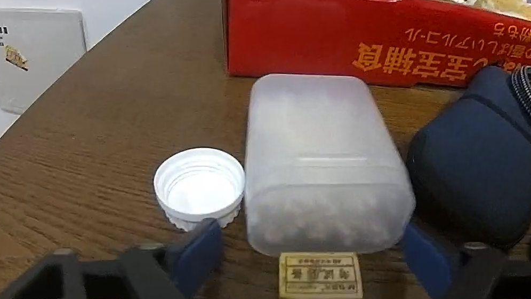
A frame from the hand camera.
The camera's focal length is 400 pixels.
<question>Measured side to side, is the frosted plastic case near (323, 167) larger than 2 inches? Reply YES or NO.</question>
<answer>YES</answer>
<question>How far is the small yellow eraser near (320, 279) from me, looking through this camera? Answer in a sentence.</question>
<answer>Its depth is about 5.6 inches.</answer>
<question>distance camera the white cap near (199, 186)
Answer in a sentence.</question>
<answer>I'd say 6.5 inches.</answer>
